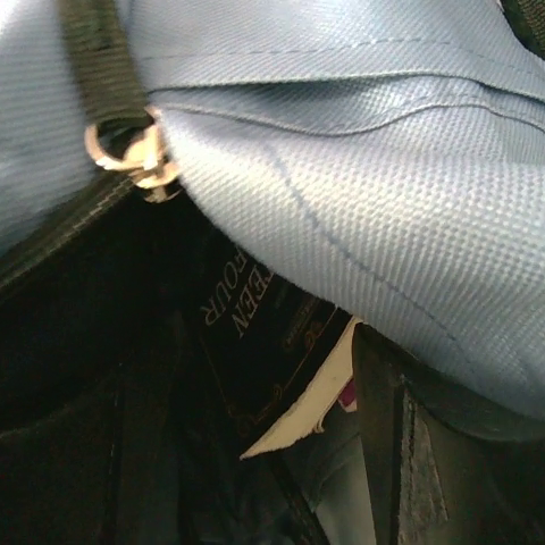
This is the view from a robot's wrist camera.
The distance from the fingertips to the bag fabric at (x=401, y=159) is 80 millimetres.
